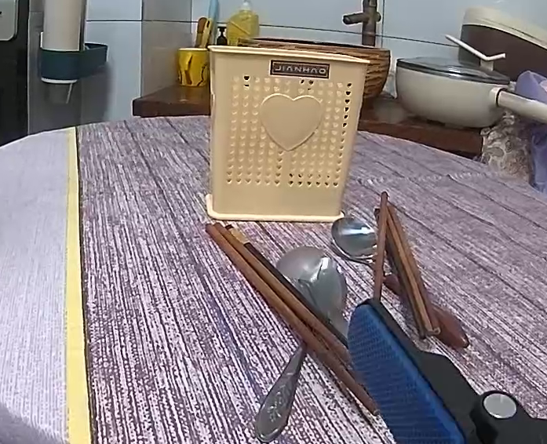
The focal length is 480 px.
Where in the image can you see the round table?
[311,428]

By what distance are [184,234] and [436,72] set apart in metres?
0.764

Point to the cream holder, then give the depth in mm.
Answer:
[284,133], 422 mm

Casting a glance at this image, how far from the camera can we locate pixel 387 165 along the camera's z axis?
68.1cm

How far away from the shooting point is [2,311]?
0.864 feet

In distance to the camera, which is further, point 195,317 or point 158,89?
point 158,89

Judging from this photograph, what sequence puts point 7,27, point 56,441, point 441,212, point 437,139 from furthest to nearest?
point 437,139
point 7,27
point 441,212
point 56,441

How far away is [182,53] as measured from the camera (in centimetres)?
126.4

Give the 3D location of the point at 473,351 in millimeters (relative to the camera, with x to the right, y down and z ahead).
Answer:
(135, 86, 290)

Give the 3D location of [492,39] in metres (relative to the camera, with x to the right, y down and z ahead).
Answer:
(0.591, -0.438, 1.093)

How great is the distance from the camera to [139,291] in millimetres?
316

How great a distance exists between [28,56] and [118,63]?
268 millimetres

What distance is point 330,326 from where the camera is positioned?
29.2 cm

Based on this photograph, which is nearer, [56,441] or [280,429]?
[56,441]

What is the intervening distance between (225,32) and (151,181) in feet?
3.048

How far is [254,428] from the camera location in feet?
0.713

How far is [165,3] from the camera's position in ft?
3.747

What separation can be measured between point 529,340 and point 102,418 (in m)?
0.279

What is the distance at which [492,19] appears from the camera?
3.626 ft
